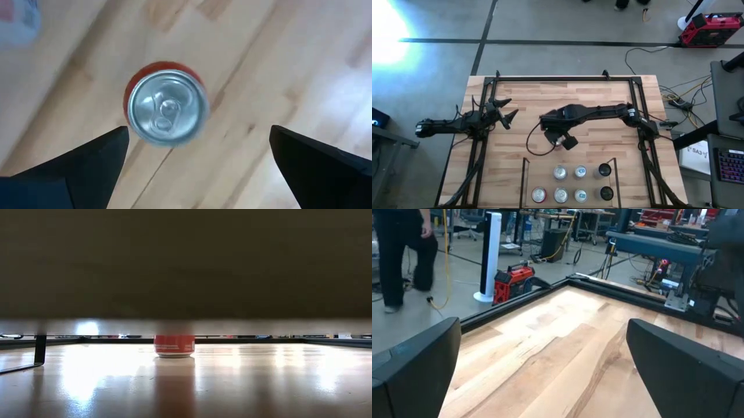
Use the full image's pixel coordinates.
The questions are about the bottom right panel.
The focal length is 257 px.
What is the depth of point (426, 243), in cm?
206.9
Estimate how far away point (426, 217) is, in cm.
194.7
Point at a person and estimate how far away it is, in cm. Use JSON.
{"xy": [395, 218], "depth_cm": 187.9}
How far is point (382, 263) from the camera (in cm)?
201.9
